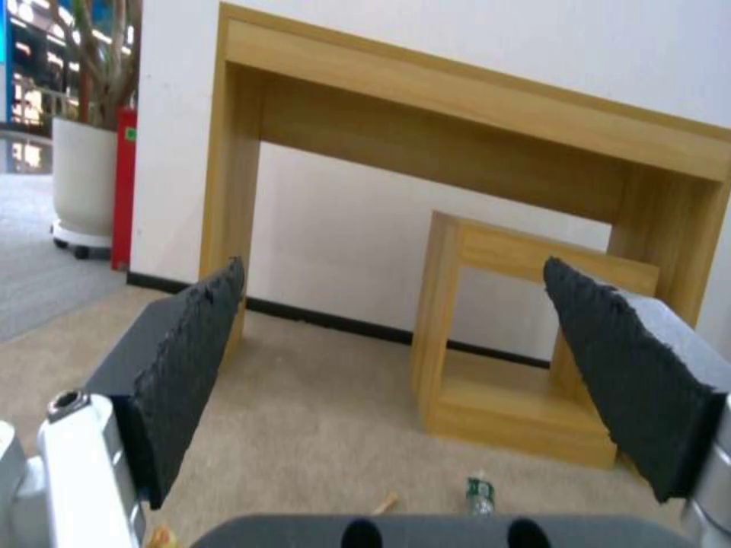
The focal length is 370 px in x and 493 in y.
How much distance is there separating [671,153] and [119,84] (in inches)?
84.11

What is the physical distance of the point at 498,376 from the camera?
122.0 centimetres

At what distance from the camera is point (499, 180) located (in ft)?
4.07

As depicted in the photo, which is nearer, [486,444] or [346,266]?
[486,444]

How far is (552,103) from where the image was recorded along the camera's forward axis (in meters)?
0.91

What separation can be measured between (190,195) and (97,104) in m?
0.67

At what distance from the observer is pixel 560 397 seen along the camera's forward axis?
1166mm

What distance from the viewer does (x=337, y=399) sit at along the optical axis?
1.08 metres

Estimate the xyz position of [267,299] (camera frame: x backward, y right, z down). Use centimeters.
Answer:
(-153.9, -41.0, 8.8)

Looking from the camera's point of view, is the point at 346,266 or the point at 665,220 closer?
the point at 665,220

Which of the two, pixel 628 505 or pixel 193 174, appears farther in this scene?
pixel 193 174

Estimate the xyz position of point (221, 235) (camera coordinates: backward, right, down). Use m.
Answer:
(-0.968, -0.381, -0.071)

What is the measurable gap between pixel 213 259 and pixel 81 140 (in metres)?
1.12

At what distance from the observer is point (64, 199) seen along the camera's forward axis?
1627 millimetres

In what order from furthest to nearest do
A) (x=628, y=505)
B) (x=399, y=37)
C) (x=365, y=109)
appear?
1. (x=399, y=37)
2. (x=365, y=109)
3. (x=628, y=505)

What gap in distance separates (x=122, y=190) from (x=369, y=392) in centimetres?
129.6

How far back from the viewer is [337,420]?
98.5cm

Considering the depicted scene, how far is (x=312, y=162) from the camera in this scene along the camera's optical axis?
4.895ft

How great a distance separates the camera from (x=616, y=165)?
122.3cm

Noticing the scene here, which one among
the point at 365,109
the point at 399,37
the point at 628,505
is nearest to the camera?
the point at 628,505

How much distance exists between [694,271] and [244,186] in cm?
125.4

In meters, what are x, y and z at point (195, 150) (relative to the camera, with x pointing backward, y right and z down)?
(-1.468, -0.682, -0.364)

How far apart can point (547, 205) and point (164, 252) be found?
4.847ft
